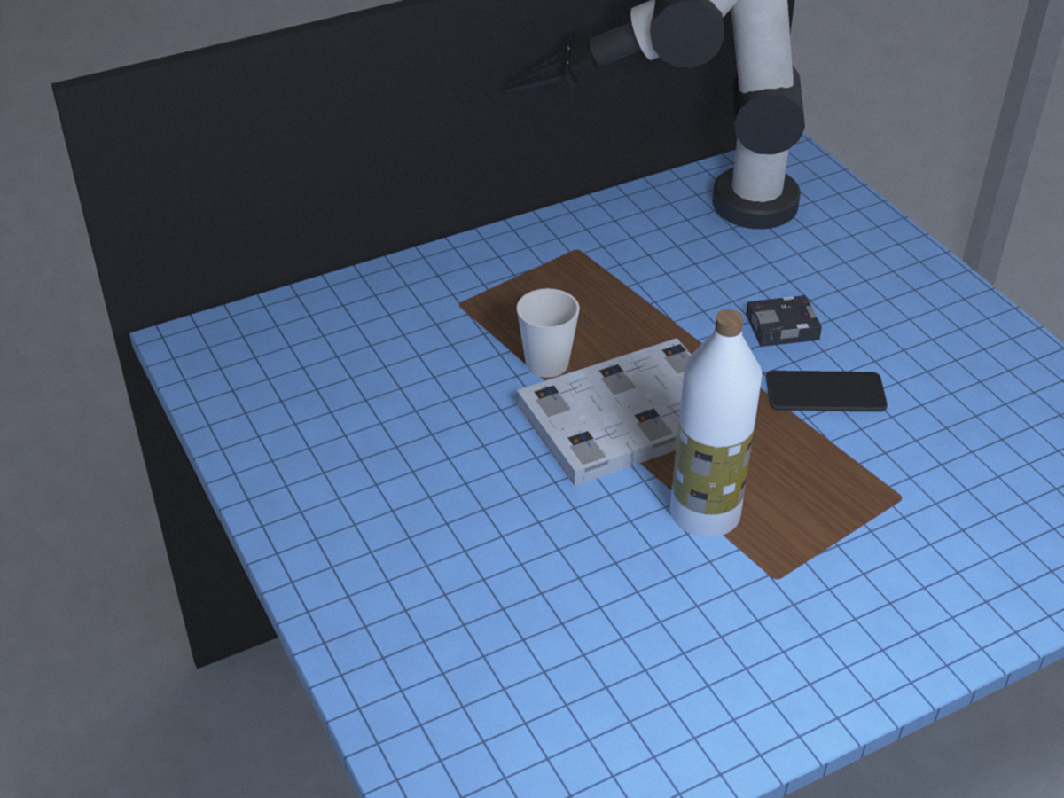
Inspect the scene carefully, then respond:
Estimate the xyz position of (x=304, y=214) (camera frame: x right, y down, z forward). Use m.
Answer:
(-0.341, -0.277, 2.169)

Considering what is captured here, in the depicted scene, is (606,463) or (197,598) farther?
(197,598)

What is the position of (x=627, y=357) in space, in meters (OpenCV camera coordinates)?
(0.130, -0.056, 1.979)

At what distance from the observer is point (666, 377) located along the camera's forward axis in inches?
76.75

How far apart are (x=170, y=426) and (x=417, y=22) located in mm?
748

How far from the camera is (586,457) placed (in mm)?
1836

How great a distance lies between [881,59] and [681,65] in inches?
98.84

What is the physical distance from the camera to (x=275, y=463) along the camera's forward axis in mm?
1863

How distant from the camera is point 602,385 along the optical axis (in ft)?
6.355

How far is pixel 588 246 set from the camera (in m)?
2.212

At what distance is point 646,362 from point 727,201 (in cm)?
39.9

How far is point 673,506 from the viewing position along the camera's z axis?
178.3 centimetres

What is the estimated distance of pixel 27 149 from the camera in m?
3.973

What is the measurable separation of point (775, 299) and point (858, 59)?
2528 millimetres

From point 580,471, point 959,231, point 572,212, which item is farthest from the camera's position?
point 959,231

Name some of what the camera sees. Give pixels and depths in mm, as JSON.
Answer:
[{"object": "box", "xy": [783, 321], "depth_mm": 2040}, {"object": "bottle", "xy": [715, 430], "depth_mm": 1652}]

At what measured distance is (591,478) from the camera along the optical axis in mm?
1841

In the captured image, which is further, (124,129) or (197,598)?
(197,598)
